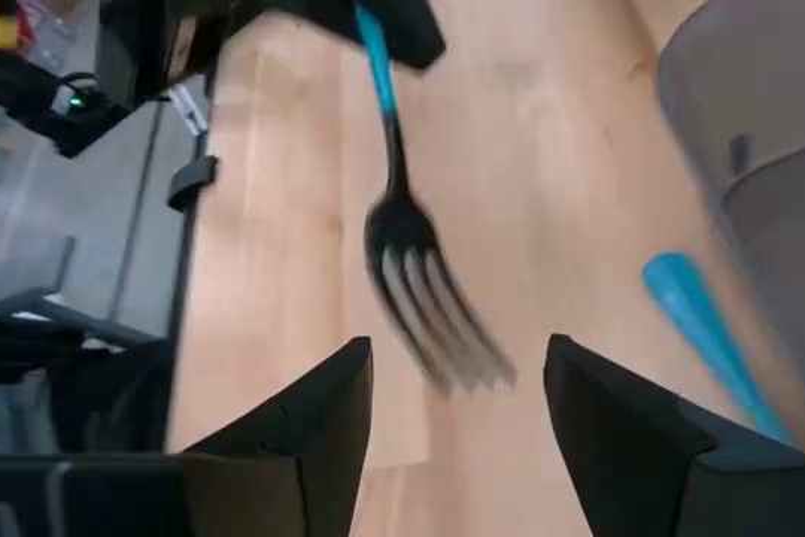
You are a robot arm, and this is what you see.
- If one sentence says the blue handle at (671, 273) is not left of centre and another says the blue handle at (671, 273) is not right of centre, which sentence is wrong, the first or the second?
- The second.
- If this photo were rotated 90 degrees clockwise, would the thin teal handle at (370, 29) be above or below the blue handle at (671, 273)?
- Above.
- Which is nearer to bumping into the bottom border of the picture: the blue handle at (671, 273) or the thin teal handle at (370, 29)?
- The blue handle.
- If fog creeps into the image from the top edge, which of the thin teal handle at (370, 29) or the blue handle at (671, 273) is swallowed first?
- The thin teal handle.
